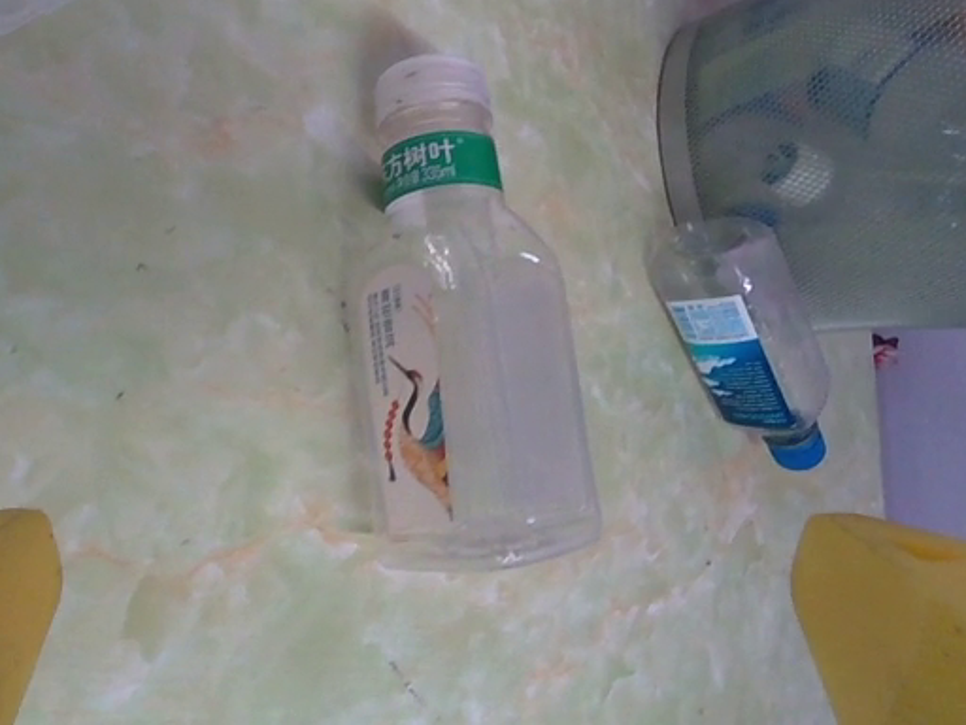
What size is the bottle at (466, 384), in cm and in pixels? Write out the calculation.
Actual span ~ 16.1 cm
Opposite edges: (416, 57), (495, 566)
Apparent span = sqrt((495 - 416)**2 + (566 - 57)**2) = 515 px
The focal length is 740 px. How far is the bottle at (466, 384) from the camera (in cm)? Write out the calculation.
Distance from the camera = focal length * actual span / apparent span = 740 * 16.1 / 515 = 23.1 cm
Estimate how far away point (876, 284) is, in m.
0.382
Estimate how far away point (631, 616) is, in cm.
33.9
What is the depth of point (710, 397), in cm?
42.0
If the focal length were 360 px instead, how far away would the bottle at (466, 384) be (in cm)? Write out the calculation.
Distance from the camera = focal length * actual span / apparent span = 360 * 16.1 / 515 = 11.3 cm
